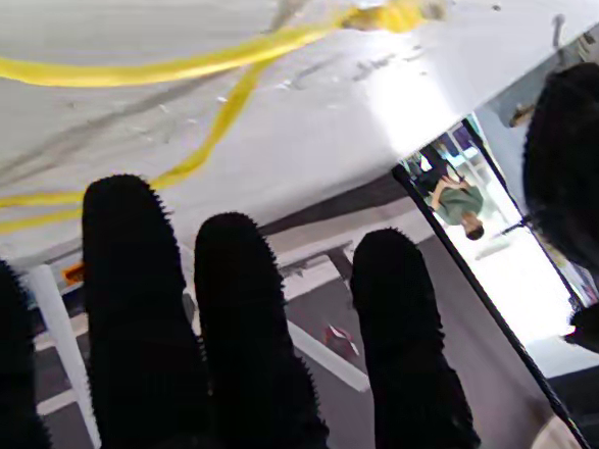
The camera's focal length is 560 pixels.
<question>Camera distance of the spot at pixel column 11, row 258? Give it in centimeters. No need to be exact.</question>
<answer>35 centimeters</answer>
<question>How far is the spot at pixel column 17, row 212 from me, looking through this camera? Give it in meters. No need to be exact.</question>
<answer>0.30 meters</answer>
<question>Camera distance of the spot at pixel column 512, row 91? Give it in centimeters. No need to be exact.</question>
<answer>165 centimeters</answer>
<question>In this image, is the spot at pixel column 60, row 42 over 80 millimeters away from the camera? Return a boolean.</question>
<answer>True</answer>
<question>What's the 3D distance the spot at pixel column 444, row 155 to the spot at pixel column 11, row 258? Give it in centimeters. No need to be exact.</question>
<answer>417 centimeters</answer>
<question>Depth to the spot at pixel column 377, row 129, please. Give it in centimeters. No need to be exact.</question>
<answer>58 centimeters</answer>
